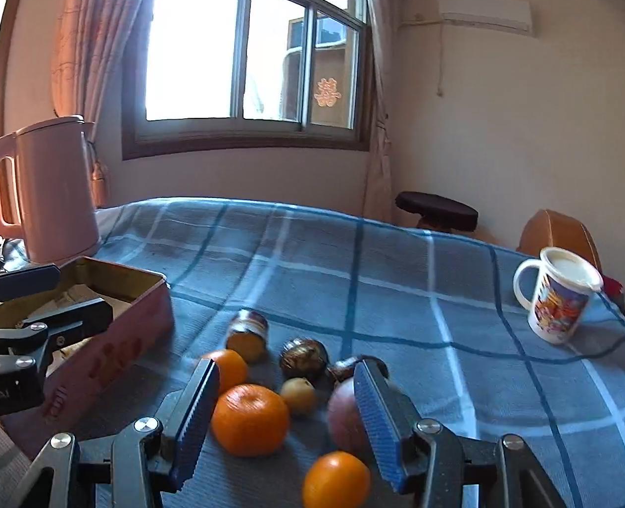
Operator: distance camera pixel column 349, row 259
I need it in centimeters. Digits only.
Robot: 39.5
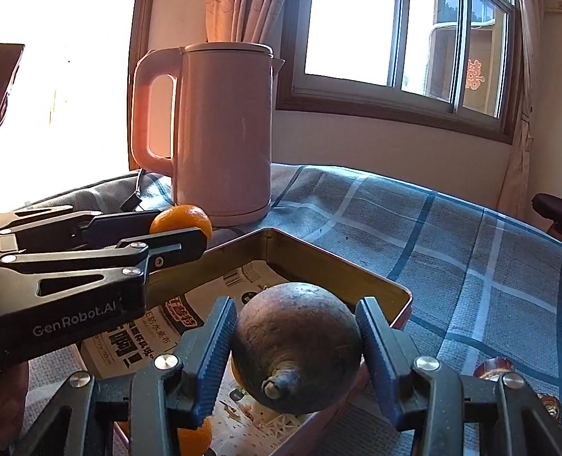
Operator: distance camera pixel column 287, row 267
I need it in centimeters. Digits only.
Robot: 28.1
